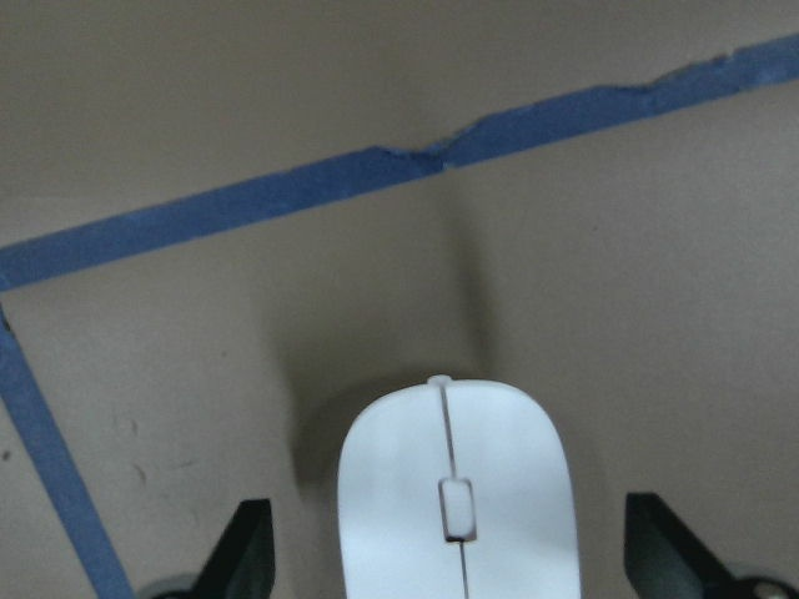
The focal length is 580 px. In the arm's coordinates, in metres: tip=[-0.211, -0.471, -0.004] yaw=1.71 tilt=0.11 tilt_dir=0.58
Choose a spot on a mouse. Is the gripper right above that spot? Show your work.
Mouse: pixel (456, 502)
Going straight down, the gripper lands at: (446, 512)
Error right in the picture ≈ 0.000 m
Error up in the picture ≈ 0.014 m
Picture right, in the arm's axes = (cos(yaw), sin(yaw)) = (cos(1.71), sin(1.71)) = (-0.139, 0.990)
Picture up, in the arm's axes = (-sin(yaw), cos(yaw)) = (-0.990, -0.139)
Move = error right × picture right + error up × picture up = 0.000 × (-0.139, 0.990) + 0.014 × (-0.990, -0.139) = (-0.014, -0.002) m
Goal = tip + move = (-0.211, -0.471) + (-0.014, -0.002) = (-0.225, -0.473) m
Length of the move = √((-0.014)² + (-0.002)²) = 0.014 m
Lined up (within 0.02 m)? 0.014 < 0.02, so yes
